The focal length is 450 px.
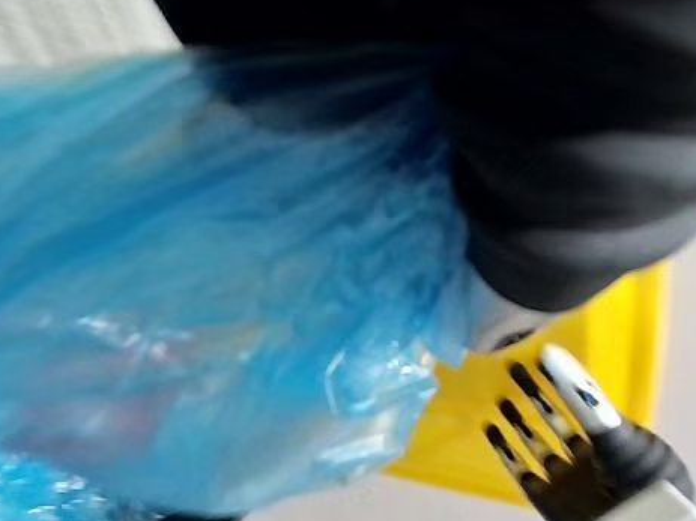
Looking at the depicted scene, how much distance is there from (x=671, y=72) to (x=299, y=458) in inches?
5.31

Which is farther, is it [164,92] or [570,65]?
[164,92]

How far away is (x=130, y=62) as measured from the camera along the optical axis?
139mm

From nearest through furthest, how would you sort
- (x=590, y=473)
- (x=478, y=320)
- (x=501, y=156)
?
(x=501, y=156) < (x=478, y=320) < (x=590, y=473)

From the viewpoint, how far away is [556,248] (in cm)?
6.9

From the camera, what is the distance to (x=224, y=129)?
0.120 metres

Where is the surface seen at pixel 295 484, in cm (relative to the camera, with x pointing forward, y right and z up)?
(14.8, -1.8, -7.5)

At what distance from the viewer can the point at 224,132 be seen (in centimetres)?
12.1

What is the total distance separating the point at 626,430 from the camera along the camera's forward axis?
18.8 centimetres

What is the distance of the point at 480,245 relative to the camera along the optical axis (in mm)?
81

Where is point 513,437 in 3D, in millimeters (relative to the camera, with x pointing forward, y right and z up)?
(269, 104, -112)

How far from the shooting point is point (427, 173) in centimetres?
10.8

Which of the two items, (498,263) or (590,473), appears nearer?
(498,263)

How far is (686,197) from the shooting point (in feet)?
0.207

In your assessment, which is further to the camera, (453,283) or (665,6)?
(453,283)

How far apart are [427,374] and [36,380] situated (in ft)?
0.419

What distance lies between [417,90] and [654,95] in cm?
5.8

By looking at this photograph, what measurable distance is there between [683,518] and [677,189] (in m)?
0.141

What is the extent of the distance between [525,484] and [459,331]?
0.208 metres

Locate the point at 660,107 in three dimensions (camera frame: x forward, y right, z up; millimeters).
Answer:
(51, 36, 18)

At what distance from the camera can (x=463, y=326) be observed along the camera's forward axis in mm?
99

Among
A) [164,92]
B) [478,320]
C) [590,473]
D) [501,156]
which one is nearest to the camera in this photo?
[501,156]
